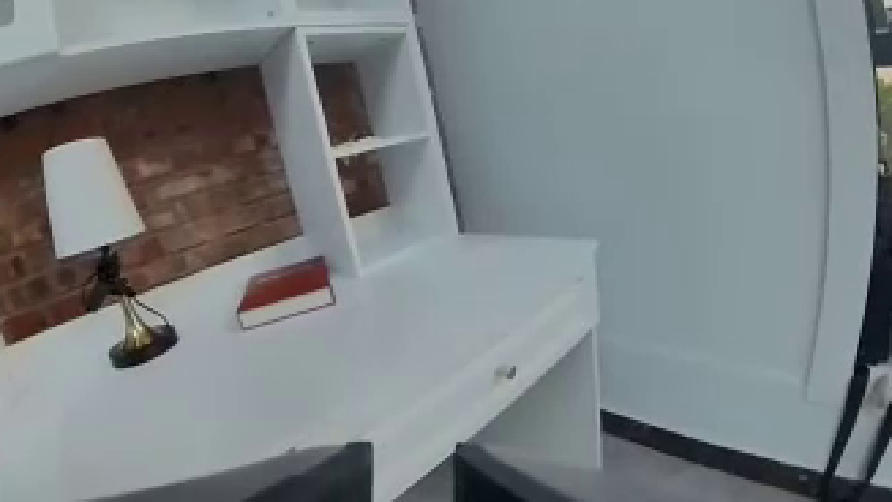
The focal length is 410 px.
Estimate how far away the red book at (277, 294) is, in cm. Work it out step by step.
True size ~ 17.8 cm
Endpoints: (237, 306), (329, 280)
Size in the image = sqrt((329 - 237)**2 + (306 - 280)**2) = 96 px
Depth = focal length * true size / size in the image = 410 * 17.8 / 96 = 76.0 cm
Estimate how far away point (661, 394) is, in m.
1.01
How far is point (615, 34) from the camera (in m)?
0.82
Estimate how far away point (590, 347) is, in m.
0.81
